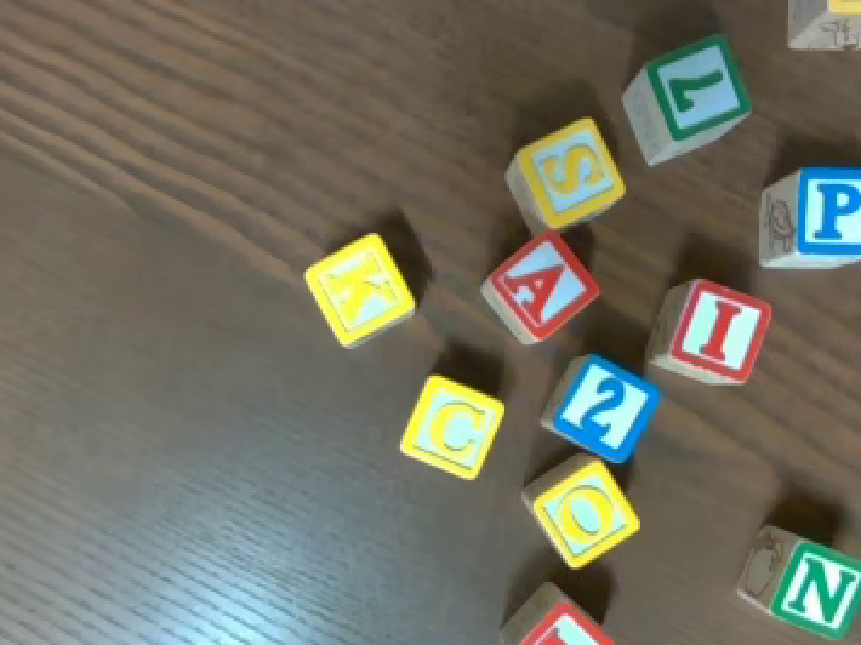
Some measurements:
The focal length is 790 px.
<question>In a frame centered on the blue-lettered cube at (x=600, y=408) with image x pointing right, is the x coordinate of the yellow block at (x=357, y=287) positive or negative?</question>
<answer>negative</answer>
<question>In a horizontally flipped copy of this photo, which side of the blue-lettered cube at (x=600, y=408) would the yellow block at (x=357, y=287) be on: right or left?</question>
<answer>right</answer>
